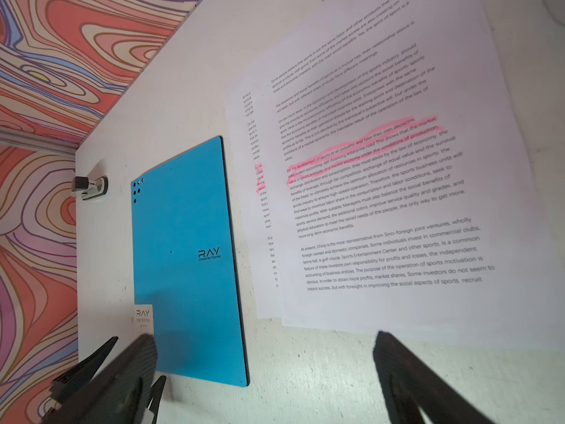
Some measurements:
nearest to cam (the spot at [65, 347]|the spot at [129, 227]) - the spot at [129, 227]
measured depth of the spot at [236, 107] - 322 mm
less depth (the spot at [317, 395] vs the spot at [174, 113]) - the spot at [317, 395]
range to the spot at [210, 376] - 319 mm
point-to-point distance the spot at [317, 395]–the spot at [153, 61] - 580 mm
